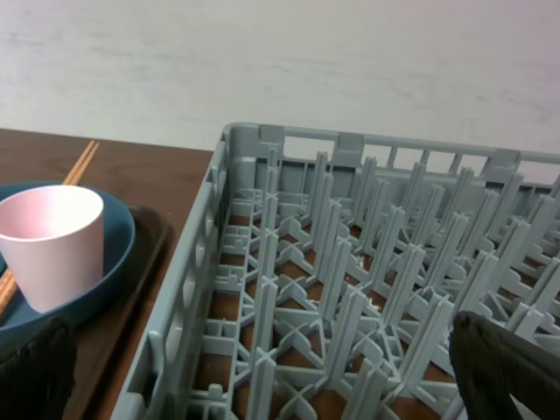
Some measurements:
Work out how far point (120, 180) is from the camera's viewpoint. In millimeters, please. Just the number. 492
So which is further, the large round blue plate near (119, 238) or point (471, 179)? point (471, 179)
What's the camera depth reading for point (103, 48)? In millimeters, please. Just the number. 525
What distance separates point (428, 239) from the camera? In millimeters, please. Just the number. 421
